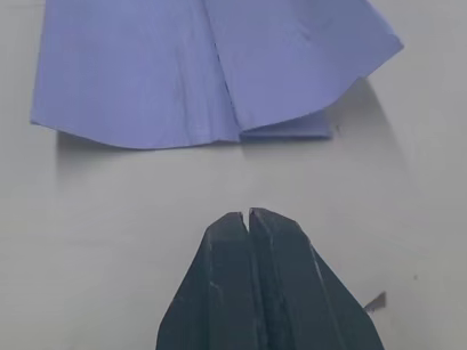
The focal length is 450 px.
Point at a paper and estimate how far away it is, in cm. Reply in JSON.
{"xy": [191, 34], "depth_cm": 14.2}
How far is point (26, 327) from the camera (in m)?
0.099
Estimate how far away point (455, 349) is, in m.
0.100
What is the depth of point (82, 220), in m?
0.113
